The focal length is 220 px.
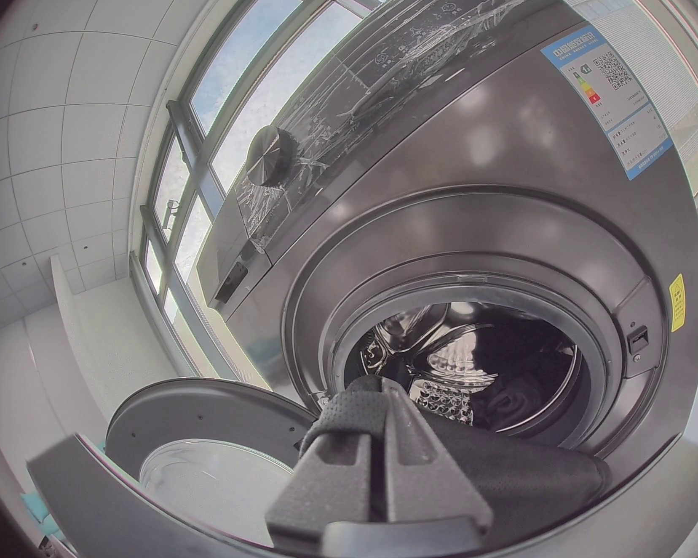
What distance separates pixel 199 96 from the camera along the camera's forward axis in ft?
4.221

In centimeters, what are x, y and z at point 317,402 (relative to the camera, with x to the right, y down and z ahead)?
(-5.0, 18.9, 31.5)

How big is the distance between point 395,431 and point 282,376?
305 mm

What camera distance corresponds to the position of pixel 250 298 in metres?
0.287

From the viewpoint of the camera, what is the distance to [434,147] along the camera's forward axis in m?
0.126

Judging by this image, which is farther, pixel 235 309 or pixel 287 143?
pixel 235 309

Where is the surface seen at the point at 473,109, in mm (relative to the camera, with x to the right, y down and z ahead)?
(79, -110, 104)

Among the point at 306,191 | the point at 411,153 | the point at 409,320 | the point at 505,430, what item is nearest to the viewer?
the point at 411,153

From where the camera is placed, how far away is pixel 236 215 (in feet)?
0.803

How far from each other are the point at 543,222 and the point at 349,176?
0.480ft

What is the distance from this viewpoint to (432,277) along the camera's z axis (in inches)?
6.55

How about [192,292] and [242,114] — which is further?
[192,292]

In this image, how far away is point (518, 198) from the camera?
112 mm

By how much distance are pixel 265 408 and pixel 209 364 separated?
2.625 meters

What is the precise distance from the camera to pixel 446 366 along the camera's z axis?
0.516 m

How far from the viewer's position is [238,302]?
30.8 cm

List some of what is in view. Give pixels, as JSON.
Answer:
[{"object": "black cloth", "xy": [523, 474]}]

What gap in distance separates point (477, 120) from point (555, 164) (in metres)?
0.059
